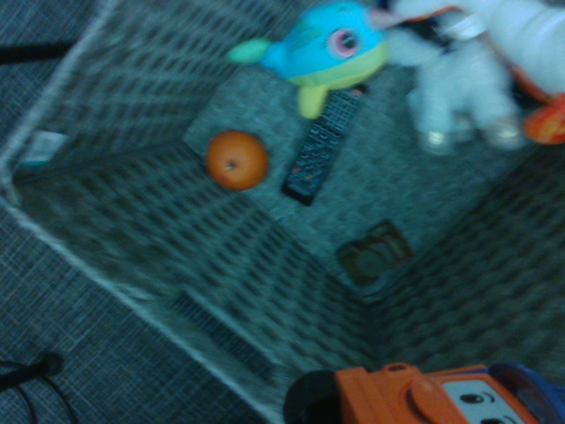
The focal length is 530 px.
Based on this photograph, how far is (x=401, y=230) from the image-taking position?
17.67 inches

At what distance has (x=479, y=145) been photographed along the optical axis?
425mm

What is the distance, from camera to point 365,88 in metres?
0.425

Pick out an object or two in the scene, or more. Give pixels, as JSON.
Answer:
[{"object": "toy car", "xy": [425, 398]}, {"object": "orange ball", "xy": [237, 161]}]
